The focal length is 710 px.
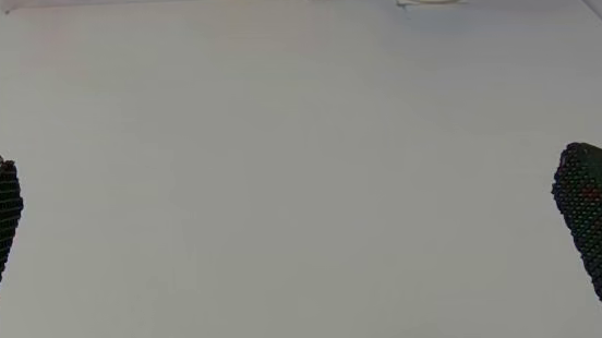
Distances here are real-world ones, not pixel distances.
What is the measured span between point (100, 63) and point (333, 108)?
15.8 cm

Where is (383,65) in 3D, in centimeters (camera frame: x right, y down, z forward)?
(5.0, -6.4, 45.7)

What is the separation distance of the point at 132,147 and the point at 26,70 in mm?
125

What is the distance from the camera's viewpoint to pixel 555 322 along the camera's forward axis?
28.5 centimetres

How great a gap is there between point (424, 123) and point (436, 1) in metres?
0.17

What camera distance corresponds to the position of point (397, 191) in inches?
13.90

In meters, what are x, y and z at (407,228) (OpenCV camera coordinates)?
(0.047, 0.027, 0.330)

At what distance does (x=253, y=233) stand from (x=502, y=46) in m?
0.24

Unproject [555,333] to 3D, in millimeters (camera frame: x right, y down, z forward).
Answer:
(97, 64, 281)

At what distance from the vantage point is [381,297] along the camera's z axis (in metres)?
0.29

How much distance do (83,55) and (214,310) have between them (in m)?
0.25

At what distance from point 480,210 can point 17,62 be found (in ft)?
1.02

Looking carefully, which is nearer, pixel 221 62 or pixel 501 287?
pixel 501 287

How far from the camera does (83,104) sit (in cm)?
41.6

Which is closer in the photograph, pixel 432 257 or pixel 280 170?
pixel 432 257

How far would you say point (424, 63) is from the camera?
46.1 cm

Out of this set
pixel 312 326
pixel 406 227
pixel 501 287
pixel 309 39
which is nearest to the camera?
pixel 312 326

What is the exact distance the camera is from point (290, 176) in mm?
361

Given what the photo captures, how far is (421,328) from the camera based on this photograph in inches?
11.02

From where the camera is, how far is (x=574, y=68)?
0.46 meters

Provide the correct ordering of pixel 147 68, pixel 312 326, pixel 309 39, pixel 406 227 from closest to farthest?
1. pixel 312 326
2. pixel 406 227
3. pixel 147 68
4. pixel 309 39

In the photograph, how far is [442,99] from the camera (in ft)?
1.40
